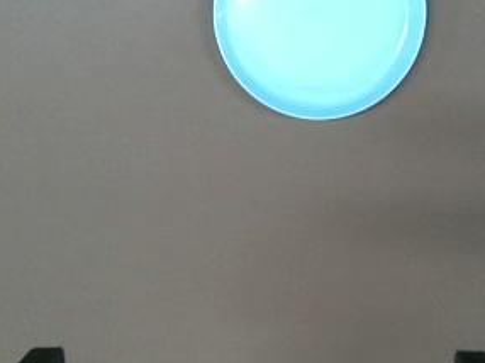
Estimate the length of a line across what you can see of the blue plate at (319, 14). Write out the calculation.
True size ~ 18.5 cm
Edge pixels: (214, 11), (424, 11)
Apparent size = 424 - 214 = 210 px
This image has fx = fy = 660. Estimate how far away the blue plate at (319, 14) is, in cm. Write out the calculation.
Distance = focal length * true size / apparent size = 660 * 18.5 / 210 = 58.1 cm
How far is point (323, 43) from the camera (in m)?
0.592
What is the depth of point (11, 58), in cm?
60.0
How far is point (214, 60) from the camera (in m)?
0.599
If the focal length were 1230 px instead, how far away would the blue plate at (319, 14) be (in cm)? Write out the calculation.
Distance = focal length * true size / apparent size = 1230 * 18.5 / 210 = 108.4 cm
